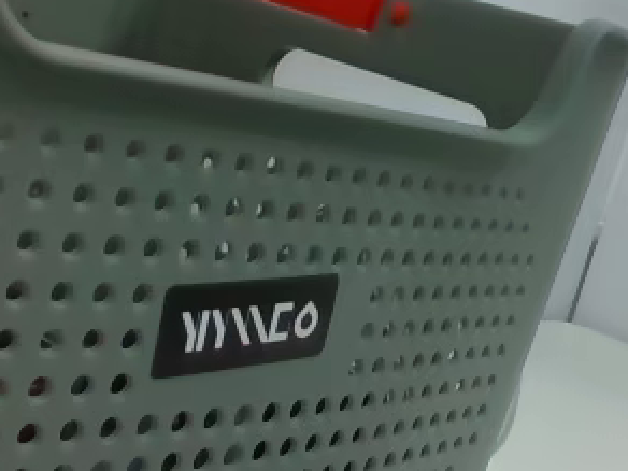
Q: How much distance lies between pixel (x=521, y=231) and pixel (x=250, y=244), point to point? Answer in cm. Leave out the unit.
A: 12.0
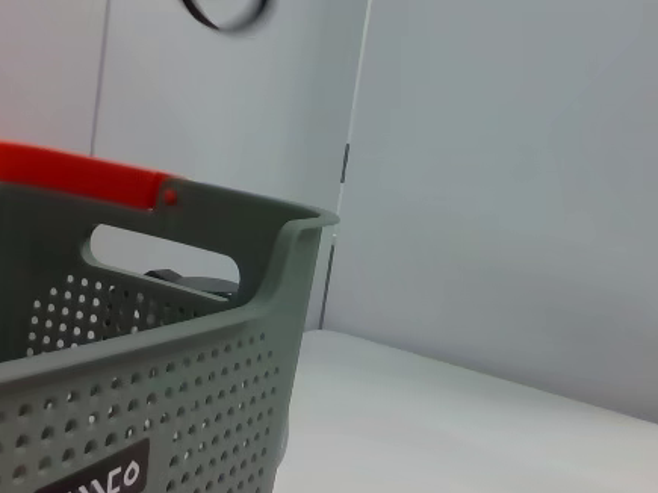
Q: How much distance lies between pixel (x=486, y=68) and pixel (x=206, y=2), point to point? Answer in cm. Leave out the unit.
A: 31.4
